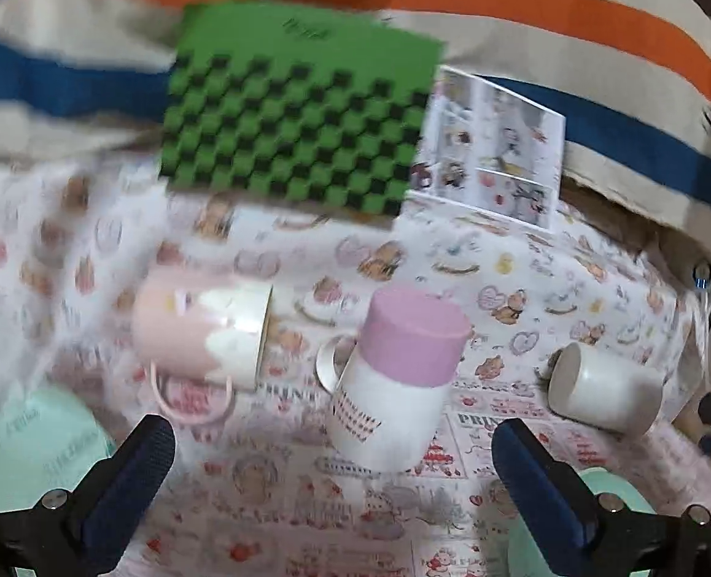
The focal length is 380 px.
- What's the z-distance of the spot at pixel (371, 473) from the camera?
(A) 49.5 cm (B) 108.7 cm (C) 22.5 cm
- (C)
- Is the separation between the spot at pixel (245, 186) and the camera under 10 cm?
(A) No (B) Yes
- (A)
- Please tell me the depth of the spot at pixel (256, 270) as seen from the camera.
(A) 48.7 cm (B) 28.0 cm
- (B)
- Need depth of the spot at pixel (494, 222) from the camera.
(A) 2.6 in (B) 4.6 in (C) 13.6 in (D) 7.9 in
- (C)
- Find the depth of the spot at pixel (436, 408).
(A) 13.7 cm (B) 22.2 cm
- (B)
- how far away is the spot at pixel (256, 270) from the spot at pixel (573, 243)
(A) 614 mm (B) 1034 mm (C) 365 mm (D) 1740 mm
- (C)
